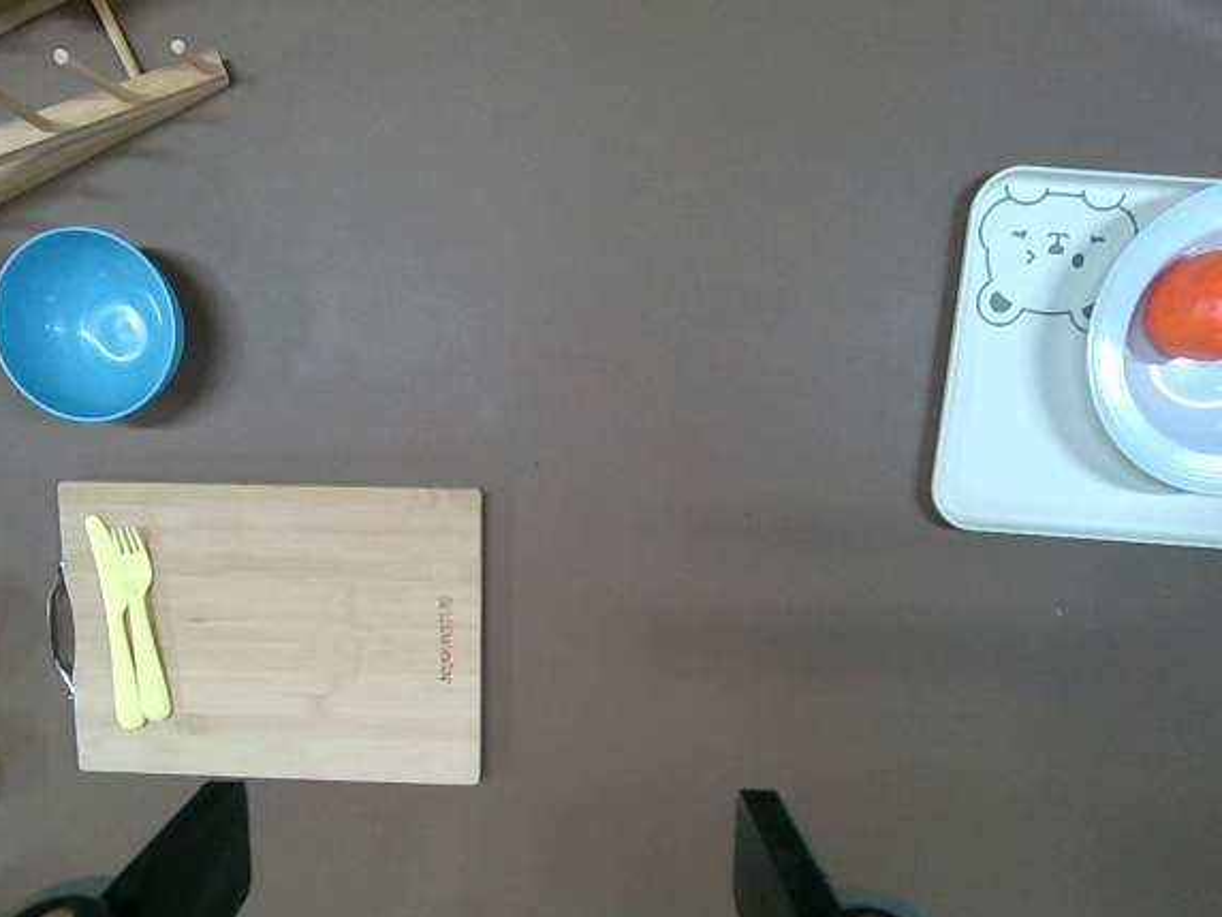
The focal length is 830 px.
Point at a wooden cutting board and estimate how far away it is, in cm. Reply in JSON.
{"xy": [270, 633], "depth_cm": 65.0}
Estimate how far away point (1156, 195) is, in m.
0.598
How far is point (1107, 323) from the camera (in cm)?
60.8
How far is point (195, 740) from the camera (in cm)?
66.6
